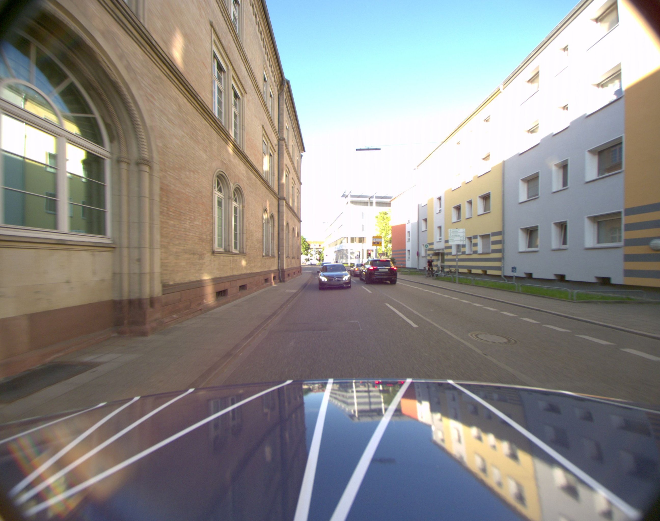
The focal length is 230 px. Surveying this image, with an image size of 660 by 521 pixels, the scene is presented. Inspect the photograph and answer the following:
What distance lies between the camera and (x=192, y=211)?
244 inches

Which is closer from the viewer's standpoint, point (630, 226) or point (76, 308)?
point (76, 308)

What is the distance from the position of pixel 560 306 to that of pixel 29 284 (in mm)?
12640

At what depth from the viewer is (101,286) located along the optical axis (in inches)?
166

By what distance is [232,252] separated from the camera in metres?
9.22

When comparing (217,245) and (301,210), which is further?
(301,210)

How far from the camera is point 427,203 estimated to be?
79.2ft

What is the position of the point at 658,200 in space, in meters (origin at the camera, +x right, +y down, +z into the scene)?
(10.63, -2.03, 7.52)

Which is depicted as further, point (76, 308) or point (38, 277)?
point (76, 308)

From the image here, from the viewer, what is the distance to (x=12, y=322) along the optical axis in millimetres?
3034

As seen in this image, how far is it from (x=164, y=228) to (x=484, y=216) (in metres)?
18.1

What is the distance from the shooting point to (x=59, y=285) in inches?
140

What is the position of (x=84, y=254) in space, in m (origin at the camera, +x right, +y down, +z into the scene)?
(-4.12, -0.14, 3.87)

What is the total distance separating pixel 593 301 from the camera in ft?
26.3

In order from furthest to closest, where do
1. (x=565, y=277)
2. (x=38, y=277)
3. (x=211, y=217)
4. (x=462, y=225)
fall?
(x=462, y=225)
(x=565, y=277)
(x=211, y=217)
(x=38, y=277)

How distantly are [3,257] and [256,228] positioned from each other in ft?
28.4

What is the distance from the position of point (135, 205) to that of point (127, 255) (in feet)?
3.17

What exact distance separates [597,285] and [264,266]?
14.9 metres

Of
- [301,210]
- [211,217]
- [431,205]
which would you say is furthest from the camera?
[301,210]

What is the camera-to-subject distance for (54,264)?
3492 mm

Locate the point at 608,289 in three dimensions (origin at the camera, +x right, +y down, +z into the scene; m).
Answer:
(10.86, 1.02, 9.09)

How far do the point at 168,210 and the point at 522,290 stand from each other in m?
14.2

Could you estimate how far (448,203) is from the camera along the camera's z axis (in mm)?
20436
